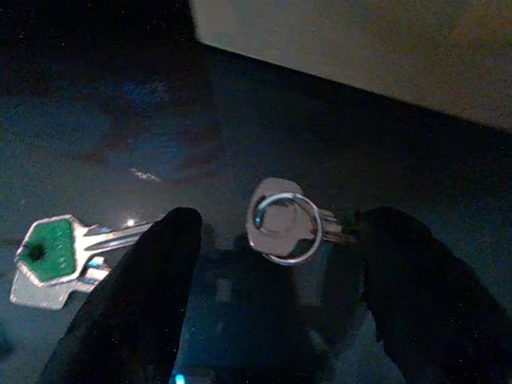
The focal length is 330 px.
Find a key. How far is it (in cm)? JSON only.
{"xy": [283, 218], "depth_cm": 12.5}
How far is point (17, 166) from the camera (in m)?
0.132
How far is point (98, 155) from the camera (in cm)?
13.3
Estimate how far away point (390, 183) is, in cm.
13.2
